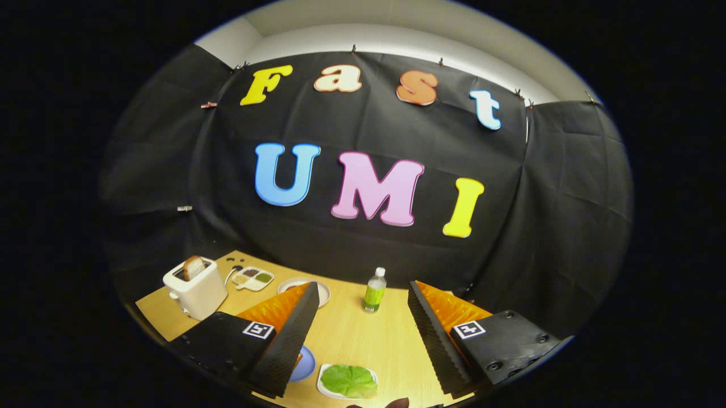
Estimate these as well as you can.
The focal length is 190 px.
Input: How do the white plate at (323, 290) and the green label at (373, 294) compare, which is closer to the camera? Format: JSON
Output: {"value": "green label"}
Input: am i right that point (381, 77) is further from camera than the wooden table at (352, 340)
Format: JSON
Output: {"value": true}
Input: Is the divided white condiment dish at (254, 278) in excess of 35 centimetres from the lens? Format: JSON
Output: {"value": true}
